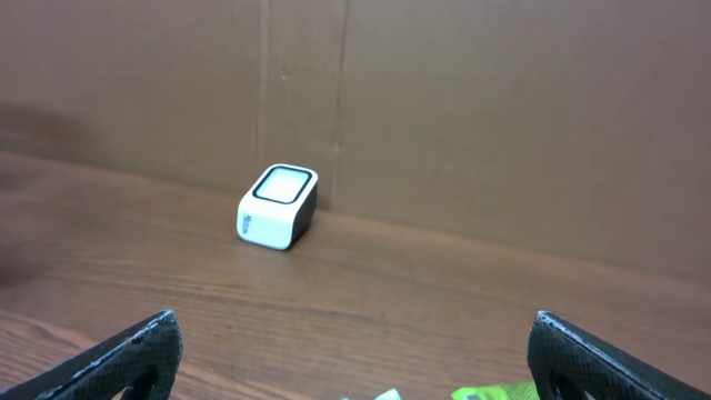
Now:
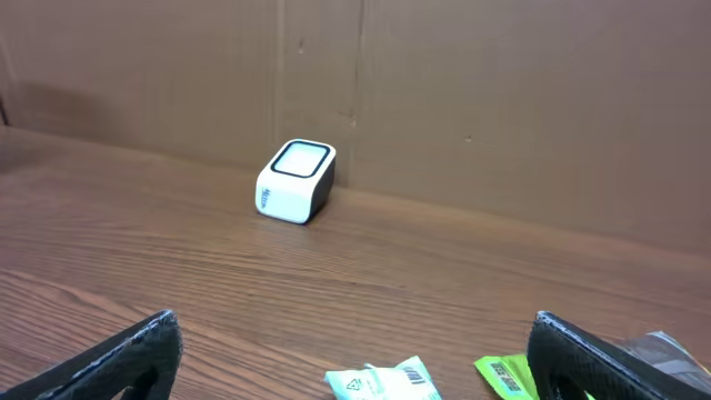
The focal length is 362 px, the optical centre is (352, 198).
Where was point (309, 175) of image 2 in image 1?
[291, 201]
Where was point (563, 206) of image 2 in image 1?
[540, 229]
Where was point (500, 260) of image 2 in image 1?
[479, 286]
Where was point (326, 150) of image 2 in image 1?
[308, 175]
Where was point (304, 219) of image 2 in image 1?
[286, 245]
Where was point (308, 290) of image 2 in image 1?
[287, 321]
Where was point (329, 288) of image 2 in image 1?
[309, 318]
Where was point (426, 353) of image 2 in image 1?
[403, 386]
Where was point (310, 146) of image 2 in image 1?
[292, 171]
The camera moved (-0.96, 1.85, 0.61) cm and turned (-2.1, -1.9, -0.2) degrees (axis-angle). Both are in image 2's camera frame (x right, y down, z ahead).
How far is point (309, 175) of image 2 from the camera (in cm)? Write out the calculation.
Match in image 1: (291, 201)
Lens distortion: small
Corrected for the turn = (291, 201) rotated by (2.1, 1.9, 0.2) degrees = (303, 188)
Parallax in y = 188 - 175 = 13 px
Pixels from centre = 188 - 198 = -10 px
Depth = (focal length · move down - pixels from centre · move ahead) / parallax = (362 · 1.85 - (-10) · 0.61) / 13 = (669.7 - (-6.1)) / 13 = 675.8 / 13 = 52.0 cm
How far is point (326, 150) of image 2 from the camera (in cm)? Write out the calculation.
Match in image 1: (308, 175)
Lens distortion: small
Corrected for the turn = (308, 175) rotated by (2.1, 1.9, 0.2) degrees = (320, 162)
Parallax in y = 162 - 150 = 12 px
Pixels from centre = 162 - 198 = -36 px
Depth = (focal length · move down - pixels from centre · move ahead) / parallax = (362 · 1.85 - (-36) · 0.61) / 12 = (669.7 - (-21.96)) / 12 = 691.66 / 12 = 57.6 cm
